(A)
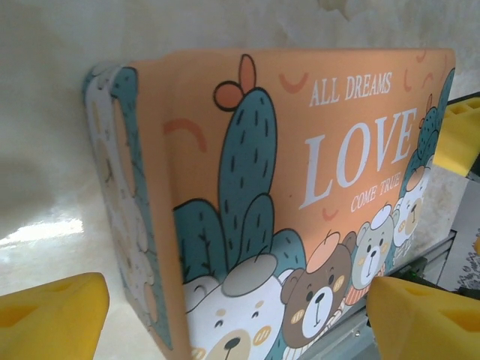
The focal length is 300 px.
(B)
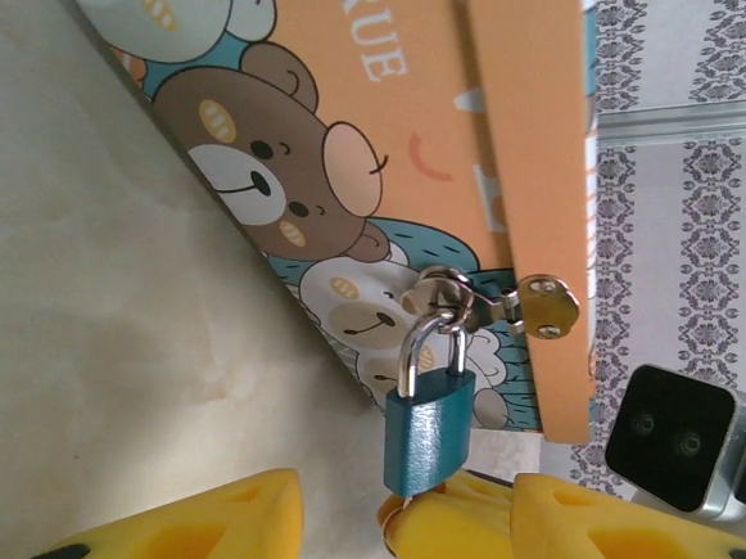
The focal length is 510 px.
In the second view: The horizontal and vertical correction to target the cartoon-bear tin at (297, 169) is 2.1 cm left and 5.4 cm up.
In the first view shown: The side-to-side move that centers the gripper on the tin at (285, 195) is 1.5 cm right.
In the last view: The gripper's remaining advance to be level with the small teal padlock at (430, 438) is 2.1 cm.
